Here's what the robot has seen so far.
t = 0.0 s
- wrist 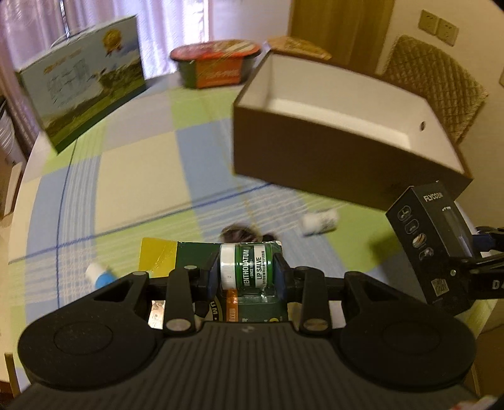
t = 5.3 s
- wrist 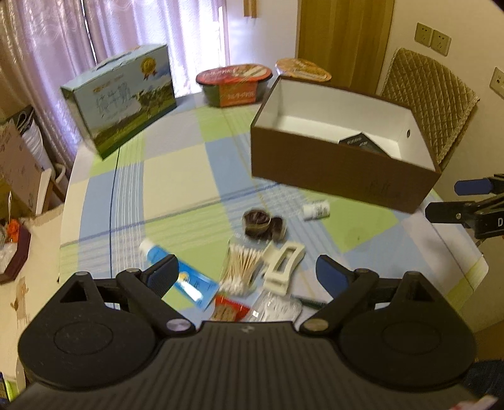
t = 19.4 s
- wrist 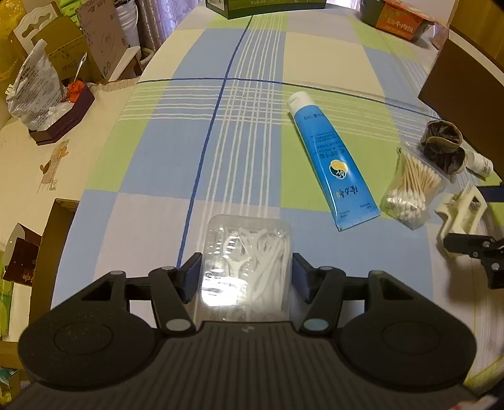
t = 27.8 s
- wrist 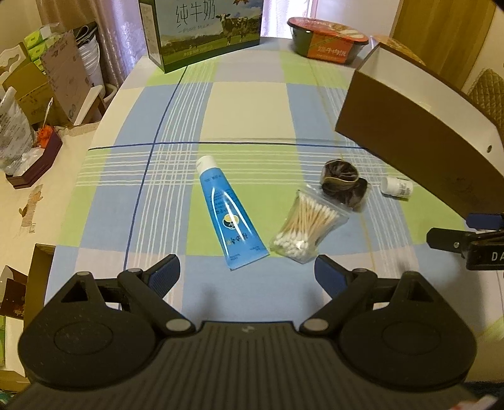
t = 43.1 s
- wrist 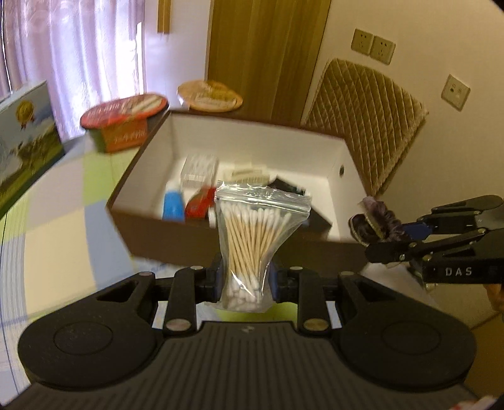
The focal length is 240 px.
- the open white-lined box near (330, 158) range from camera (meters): 0.447
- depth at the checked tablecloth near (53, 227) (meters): 0.315
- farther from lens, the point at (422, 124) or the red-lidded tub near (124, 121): point at (422, 124)
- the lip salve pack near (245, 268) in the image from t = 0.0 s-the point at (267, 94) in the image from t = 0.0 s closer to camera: lip salve pack near (245, 268) in the image from t = 0.0 s
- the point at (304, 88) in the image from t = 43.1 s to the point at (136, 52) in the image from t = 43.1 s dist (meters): 0.929
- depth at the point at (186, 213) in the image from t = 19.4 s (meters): 0.187
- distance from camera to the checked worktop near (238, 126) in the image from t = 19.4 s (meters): 0.229
